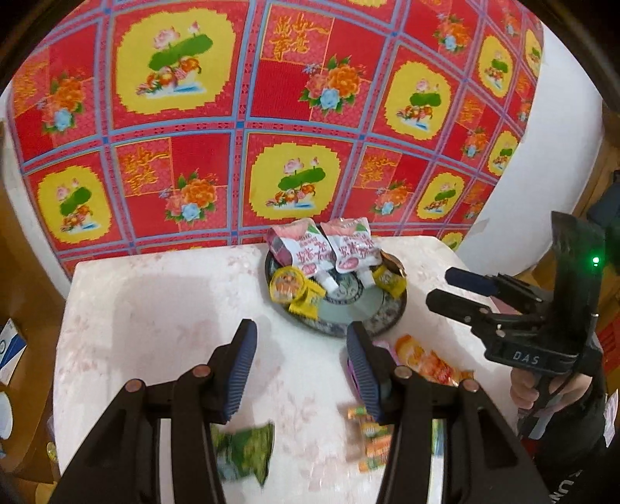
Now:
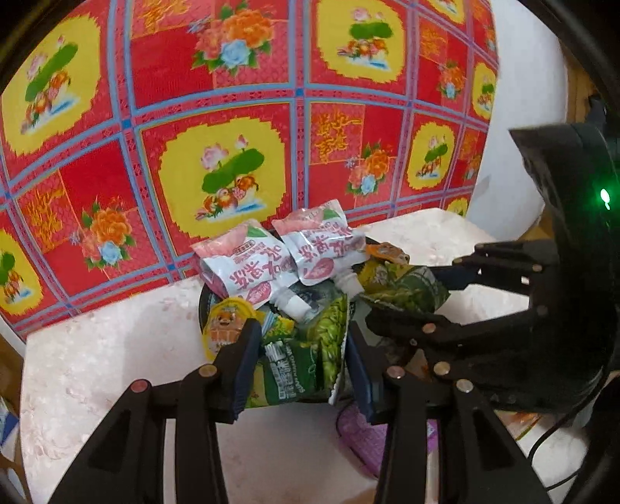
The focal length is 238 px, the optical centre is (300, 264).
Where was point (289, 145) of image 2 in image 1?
[343, 171]
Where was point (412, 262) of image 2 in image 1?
[405, 273]
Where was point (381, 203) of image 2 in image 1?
[392, 223]
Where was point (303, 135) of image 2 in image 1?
[355, 167]
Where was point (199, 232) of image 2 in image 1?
[264, 214]
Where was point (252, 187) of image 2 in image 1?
[310, 193]
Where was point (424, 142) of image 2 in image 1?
[438, 186]
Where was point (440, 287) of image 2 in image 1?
moved
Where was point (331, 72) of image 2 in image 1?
[387, 127]
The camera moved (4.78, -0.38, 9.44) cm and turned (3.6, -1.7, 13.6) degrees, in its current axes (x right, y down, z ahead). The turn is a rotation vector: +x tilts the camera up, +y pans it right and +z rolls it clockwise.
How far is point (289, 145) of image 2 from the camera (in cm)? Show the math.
Match in image 1: (343, 171)
Lens distortion: too large to triangulate
Depth by eye ≈ 20.0 cm
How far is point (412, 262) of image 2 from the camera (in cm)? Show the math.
Match in image 1: (405, 273)
Lens distortion: too large to triangulate
Depth by eye ≈ 22.6 cm
